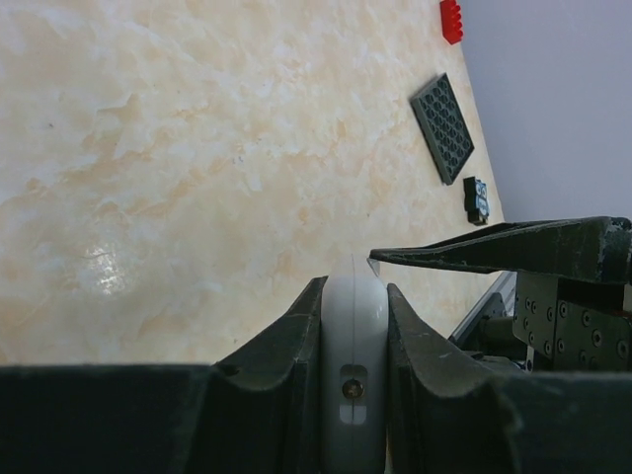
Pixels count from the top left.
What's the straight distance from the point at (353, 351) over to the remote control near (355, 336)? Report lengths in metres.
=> 0.003 metres
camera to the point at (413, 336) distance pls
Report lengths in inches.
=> 3.8 inches
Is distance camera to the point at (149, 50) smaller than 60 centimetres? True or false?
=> true
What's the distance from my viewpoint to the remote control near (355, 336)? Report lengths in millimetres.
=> 99 millimetres
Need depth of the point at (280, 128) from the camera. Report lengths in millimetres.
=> 363 millimetres
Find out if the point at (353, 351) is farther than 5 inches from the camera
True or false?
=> false
